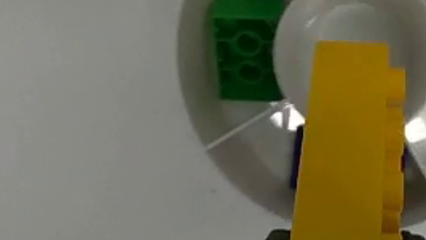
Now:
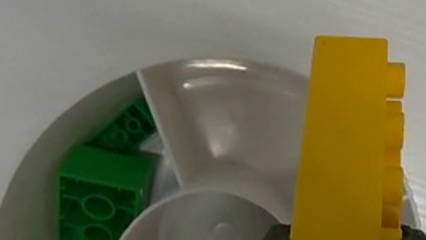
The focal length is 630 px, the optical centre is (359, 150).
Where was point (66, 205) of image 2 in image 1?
[221, 47]
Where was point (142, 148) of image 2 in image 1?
out of view
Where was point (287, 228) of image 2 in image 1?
on the gripper
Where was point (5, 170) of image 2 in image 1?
[161, 49]
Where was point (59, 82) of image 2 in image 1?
out of view
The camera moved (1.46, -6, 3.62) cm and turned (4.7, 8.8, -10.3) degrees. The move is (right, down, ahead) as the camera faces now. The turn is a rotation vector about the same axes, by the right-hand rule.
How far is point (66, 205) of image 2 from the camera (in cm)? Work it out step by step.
In image 1: (221, 47)
Lens distortion: small
Without the rotation = (221, 47) rotated by (-4.7, -8.8, 10.3) degrees = (135, 63)
Parallax in y = 63 - 205 = -142 px
Pixels from centre = 63 - 150 = -87 px
Depth = (focal length × move down - pixels from centre × move ahead) / parallax = (630 × (-6) - (-87) × 3.62) / (-142) = (-3780 - (-314.94)) / (-142) = -3465.06 / (-142) = 24.4 cm
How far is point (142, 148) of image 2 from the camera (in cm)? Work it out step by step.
In image 1: out of view, so can't triangulate
Depth ≈ 26.0 cm
